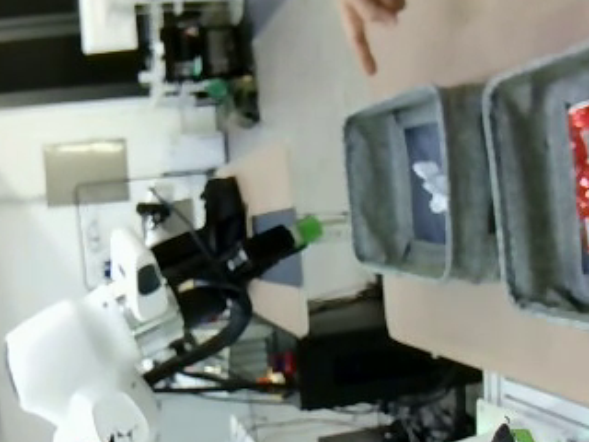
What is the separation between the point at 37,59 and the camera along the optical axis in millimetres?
6058

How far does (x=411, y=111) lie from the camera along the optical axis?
2.976 feet

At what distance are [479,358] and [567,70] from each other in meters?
0.40

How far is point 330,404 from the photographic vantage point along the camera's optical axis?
1989mm

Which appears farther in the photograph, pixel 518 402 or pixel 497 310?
pixel 518 402

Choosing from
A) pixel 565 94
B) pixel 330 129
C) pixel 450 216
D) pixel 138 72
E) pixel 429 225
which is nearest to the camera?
pixel 565 94

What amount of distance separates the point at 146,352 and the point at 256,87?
15.743ft

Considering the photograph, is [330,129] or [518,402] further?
[330,129]

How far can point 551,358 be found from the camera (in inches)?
26.56

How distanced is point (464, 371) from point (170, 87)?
3.69 metres

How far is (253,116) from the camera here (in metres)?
5.33

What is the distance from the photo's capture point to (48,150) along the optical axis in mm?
5954

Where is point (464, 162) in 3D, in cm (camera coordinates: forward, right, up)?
(70.5, 18.1, 6.3)

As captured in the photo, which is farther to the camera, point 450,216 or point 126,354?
point 450,216

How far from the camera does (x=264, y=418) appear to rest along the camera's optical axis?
2847mm

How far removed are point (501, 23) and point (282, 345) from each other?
5.155ft

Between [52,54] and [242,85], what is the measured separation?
2.21 meters

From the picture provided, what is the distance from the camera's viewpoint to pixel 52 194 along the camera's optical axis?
5915 mm

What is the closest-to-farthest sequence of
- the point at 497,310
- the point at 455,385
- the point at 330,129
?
1. the point at 497,310
2. the point at 455,385
3. the point at 330,129

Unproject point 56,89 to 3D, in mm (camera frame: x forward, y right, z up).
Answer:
(6037, -2225, 1274)

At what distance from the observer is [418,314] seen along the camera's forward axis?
3.199 feet

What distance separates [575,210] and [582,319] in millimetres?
136

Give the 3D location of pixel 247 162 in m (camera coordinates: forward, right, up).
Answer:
(2.374, -0.164, 0.206)
